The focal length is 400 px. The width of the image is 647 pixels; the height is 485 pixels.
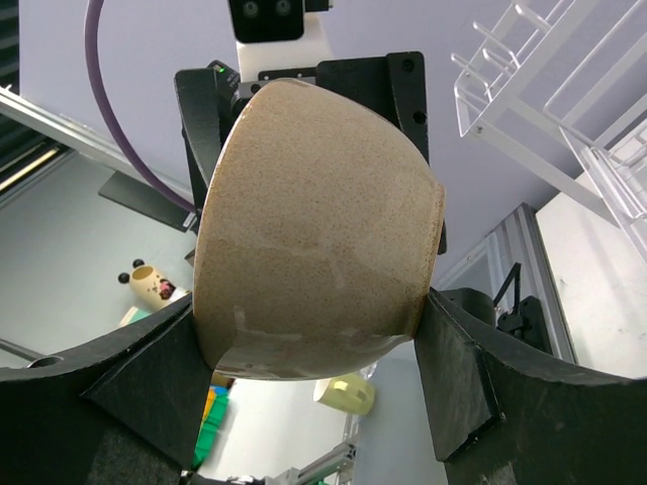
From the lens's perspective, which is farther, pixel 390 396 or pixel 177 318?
pixel 390 396

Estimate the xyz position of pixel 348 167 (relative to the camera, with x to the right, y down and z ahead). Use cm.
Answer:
(0.5, -2.1, 11.2)

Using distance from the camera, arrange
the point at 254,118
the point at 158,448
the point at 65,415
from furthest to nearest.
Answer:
the point at 254,118 → the point at 158,448 → the point at 65,415

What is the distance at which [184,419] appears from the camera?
109 mm

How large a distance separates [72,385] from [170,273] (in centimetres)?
285.6

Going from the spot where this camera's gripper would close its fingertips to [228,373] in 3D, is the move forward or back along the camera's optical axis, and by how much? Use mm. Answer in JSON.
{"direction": "back", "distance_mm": 21}

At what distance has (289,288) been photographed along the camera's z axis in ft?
0.351

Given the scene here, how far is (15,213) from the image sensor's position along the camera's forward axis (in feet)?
8.681

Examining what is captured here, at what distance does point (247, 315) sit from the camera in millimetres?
107

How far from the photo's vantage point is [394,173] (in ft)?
0.388

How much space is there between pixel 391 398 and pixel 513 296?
341mm

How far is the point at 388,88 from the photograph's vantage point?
22.2 centimetres

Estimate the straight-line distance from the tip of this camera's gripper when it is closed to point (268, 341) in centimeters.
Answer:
4.1

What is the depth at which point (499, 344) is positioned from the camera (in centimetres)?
8.6

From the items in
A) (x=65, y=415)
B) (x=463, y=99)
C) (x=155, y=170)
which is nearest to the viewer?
(x=65, y=415)

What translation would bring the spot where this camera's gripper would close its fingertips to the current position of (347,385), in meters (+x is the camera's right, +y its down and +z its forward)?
(0.037, 0.269, 0.636)

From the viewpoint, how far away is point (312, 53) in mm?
237

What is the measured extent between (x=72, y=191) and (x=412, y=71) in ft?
10.678

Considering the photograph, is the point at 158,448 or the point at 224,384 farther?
the point at 224,384

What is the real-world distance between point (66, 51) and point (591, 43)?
782 millimetres

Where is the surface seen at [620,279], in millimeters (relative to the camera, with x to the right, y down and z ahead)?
(318, 43, 432)

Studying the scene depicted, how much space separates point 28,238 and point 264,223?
10.359 feet

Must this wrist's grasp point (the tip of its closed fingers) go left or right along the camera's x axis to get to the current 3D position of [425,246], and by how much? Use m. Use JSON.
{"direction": "right", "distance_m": 0.034}

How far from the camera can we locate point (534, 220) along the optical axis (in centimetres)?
63.5

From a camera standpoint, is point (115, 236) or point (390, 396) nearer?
point (390, 396)

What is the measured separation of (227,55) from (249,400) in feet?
6.503

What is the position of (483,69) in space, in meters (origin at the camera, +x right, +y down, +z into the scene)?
(0.182, -0.205, 0.471)
